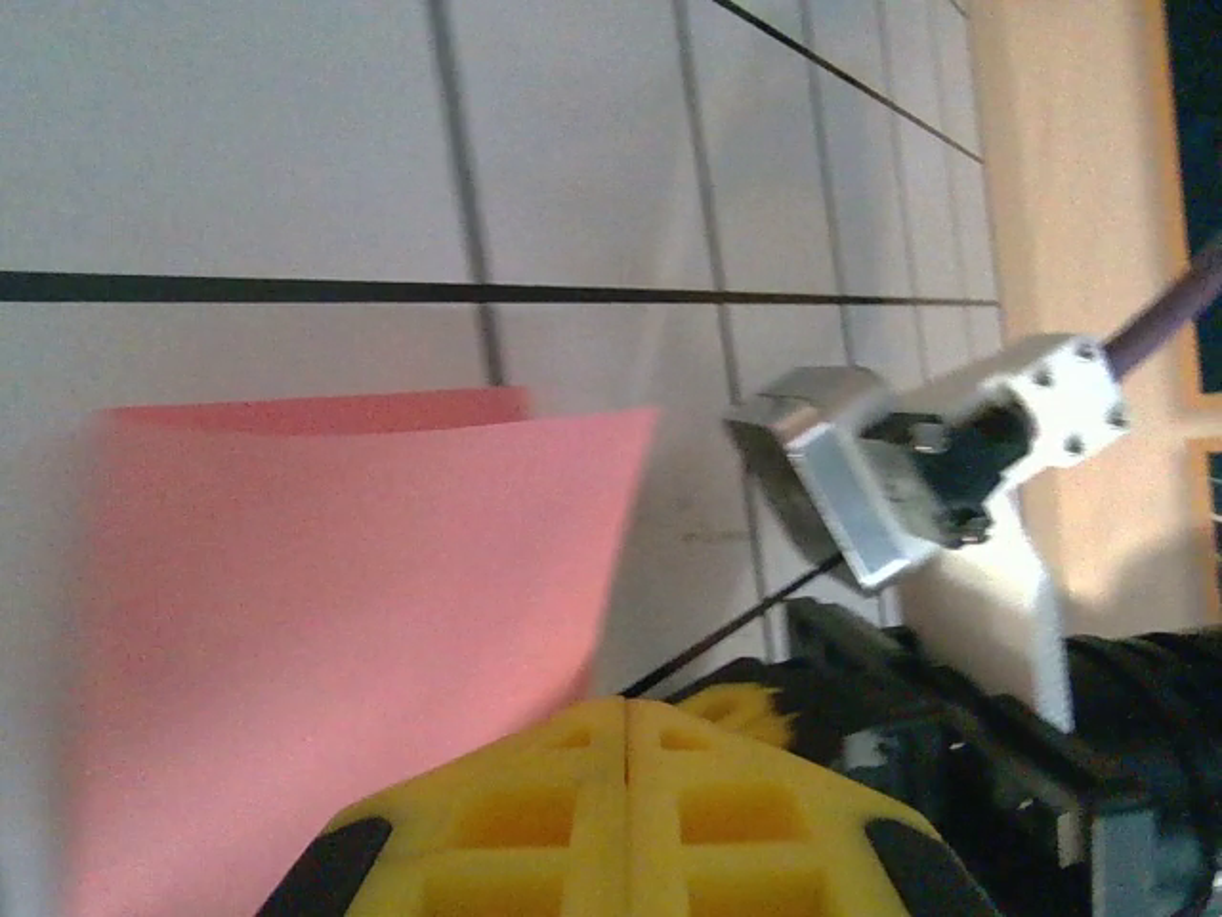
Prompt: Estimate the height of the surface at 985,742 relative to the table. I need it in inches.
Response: It's 3.2 inches up.

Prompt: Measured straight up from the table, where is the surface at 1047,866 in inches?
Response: Its height is 3.6 inches.

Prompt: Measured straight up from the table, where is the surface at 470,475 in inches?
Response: Its height is 0.0 inches.

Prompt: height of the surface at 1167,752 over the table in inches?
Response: Its height is 4.2 inches.

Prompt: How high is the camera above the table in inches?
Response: It's 4.7 inches up.

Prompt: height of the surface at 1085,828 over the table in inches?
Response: It's 3.9 inches up.

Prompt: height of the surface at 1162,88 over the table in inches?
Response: It's 4.0 inches up.

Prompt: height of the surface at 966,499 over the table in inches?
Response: Its height is 3.3 inches.

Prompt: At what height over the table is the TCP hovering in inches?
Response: The tips are 2.3 inches up.

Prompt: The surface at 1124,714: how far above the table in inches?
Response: It's 3.9 inches up.

